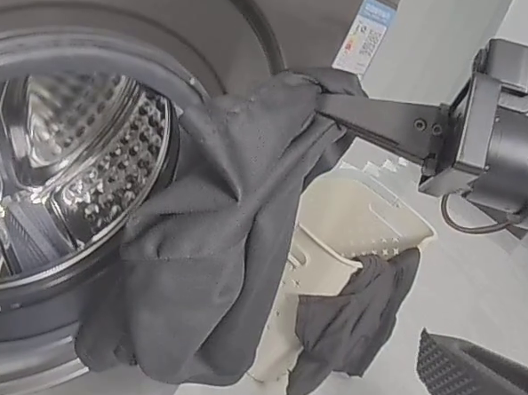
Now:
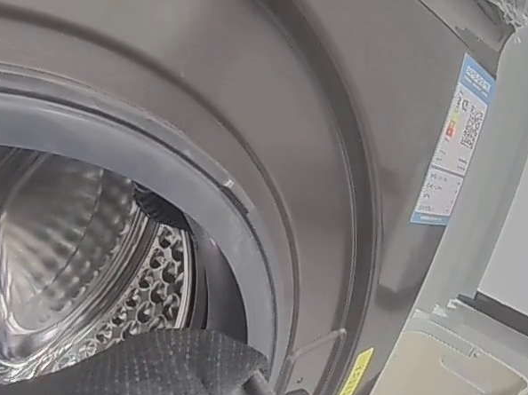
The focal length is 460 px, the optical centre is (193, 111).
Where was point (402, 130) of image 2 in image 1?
[308, 48]
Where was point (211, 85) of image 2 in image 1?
[185, 31]
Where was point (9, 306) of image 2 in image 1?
[31, 143]
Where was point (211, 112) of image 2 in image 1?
[184, 44]
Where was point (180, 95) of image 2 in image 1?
[167, 37]
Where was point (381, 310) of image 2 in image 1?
hidden
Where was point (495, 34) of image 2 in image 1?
out of view
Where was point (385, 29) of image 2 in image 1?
out of view
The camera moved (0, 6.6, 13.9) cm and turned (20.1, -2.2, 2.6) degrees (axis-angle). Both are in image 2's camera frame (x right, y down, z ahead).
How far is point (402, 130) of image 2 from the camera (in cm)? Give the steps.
In image 1: (308, 48)
Lens distortion: too large to triangulate
Depth ≈ 23.7 cm
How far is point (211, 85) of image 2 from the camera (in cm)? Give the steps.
In image 1: (185, 31)
Lens distortion: small
Without the rotation = (185, 31) rotated by (-20.1, 2.2, -2.6) degrees = (203, 194)
Shift in y = 194 − 85 = 109 px
Pixels from centre = 194 − 111 = 83 px
Depth = (focal length × move down − pixels from centre × move ahead) ÷ shift = (460 × 6.6 − 83 × 13.9) ÷ 109 = (3036 − 1153.7) ÷ 109 = 1882.3 ÷ 109 = 17.3 cm
